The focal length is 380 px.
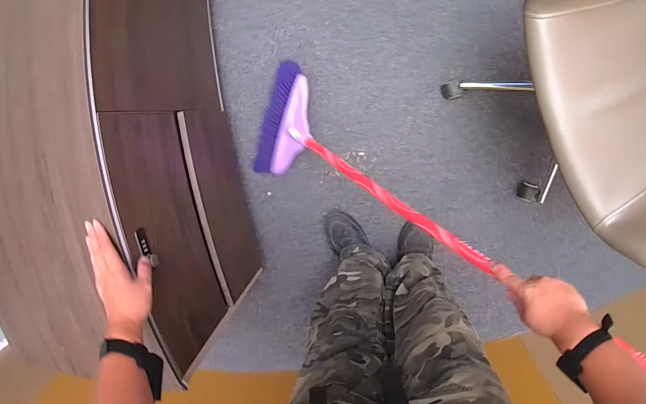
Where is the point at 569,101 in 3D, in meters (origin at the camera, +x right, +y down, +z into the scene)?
(0.427, -0.168, 0.533)

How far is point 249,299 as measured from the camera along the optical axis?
46.97 inches

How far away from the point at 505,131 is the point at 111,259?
1026 millimetres

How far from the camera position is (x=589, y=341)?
342 millimetres

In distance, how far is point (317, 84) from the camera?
101.8 cm

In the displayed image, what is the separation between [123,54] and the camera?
55.4cm

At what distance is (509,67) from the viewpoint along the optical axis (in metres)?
0.945

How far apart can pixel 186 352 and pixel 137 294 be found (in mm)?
207

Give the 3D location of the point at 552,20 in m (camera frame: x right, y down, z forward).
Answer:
(0.388, -0.309, 0.497)

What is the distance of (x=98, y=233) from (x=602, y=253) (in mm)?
1466

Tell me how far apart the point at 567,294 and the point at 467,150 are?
0.669m

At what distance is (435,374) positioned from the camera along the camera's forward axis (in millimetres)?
520

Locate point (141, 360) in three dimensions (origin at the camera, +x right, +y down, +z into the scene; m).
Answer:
(-0.235, 0.204, 0.401)

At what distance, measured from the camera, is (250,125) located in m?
1.063

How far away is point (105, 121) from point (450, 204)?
35.74 inches

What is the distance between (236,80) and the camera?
3.409 feet

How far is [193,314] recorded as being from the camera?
66.3 cm
